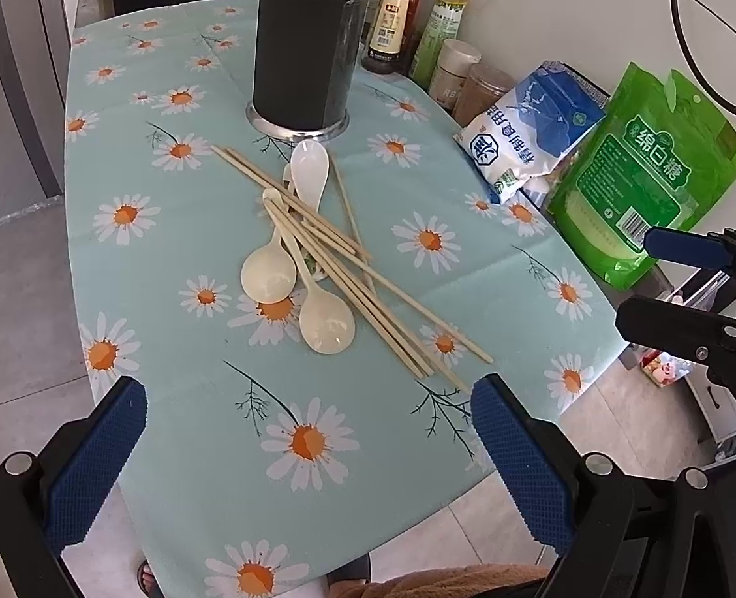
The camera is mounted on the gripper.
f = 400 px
Relative to the camera, the spot at pixel [309, 533] sits at a depth of 22.2 cm.
Given the spot at pixel [275, 138] and the spot at pixel [565, 466], the farther one from the lens is the spot at pixel [275, 138].
From the viewpoint of this photo, the spot at pixel [185, 14] is 55.3 cm away.
The straight-line distance between the spot at pixel [275, 138] and the spot at pixel [622, 209] is 38.2 cm.
The spot at pixel [588, 329] sits 36.4 cm from the camera.
Between the spot at pixel [622, 209] and the spot at pixel [153, 472], the one that comes first in depth is the spot at pixel [153, 472].
Between the spot at pixel [185, 14] and the spot at pixel [565, 466], the distance is 82.5 cm.
The estimated distance from the spot at pixel [153, 472] to the spot at pixel [588, 329] is 39.5 cm.
